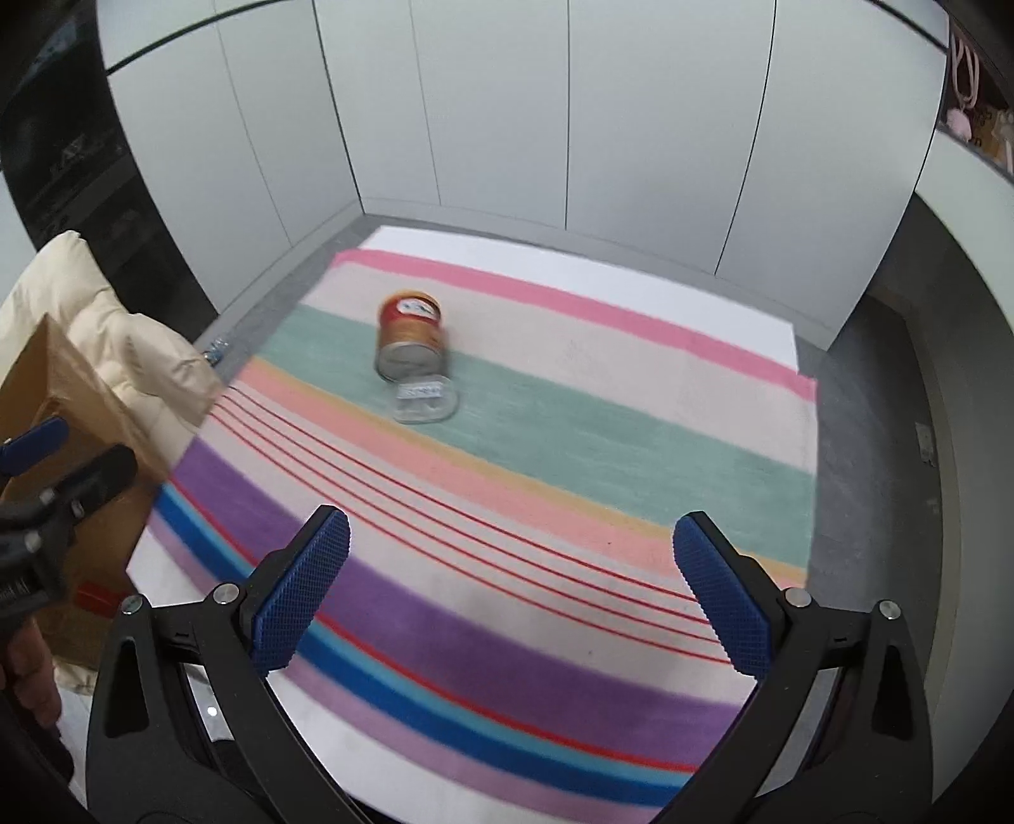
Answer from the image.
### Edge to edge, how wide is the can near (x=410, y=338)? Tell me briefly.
roughly 53 millimeters

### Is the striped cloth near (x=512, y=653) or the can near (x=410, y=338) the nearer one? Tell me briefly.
Should be the striped cloth.

